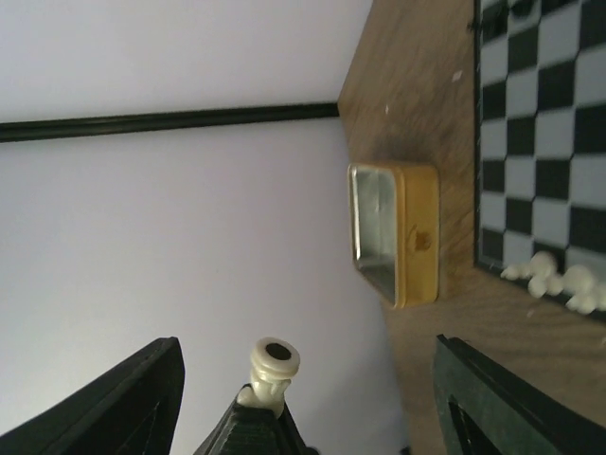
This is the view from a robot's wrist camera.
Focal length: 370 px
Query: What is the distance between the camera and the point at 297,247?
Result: 30.6 in
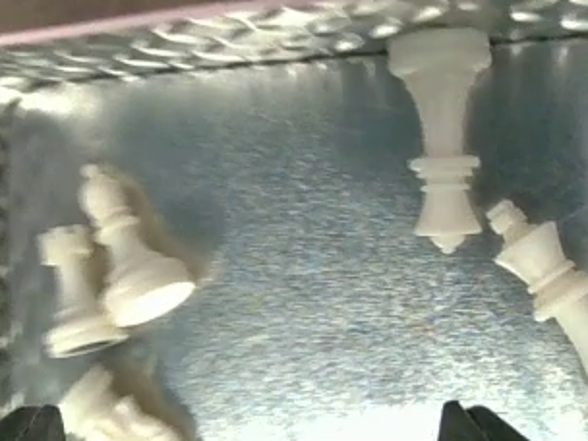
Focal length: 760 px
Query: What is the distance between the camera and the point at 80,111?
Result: 7.1 in
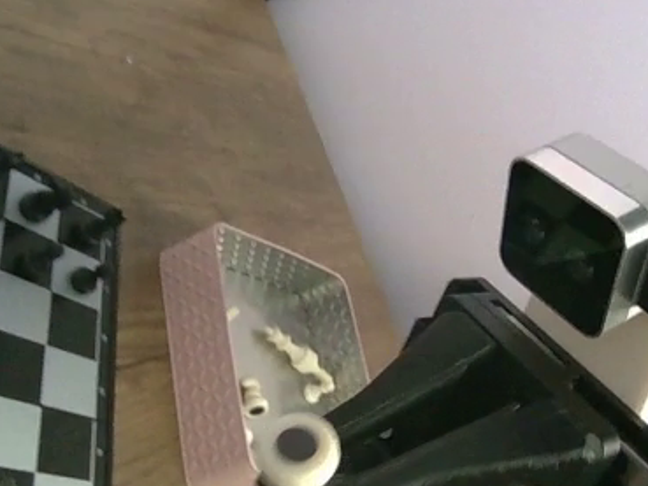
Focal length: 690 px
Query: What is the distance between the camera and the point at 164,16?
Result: 24.4 in
